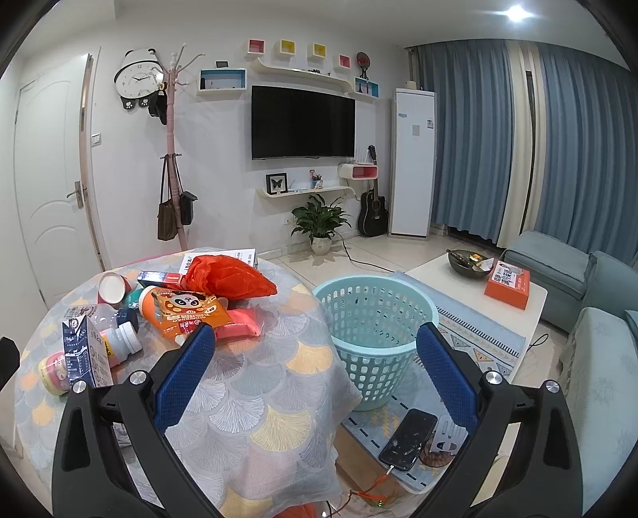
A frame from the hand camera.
- From where this photo was taken, how far away is the phone? (Unit: inches)
- approximately 15.7 inches
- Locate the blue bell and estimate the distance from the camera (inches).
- not in frame
- Locate a white coffee table with one point.
- column 479, row 295
- Find the dark bowl and give the pixel.
- column 469, row 264
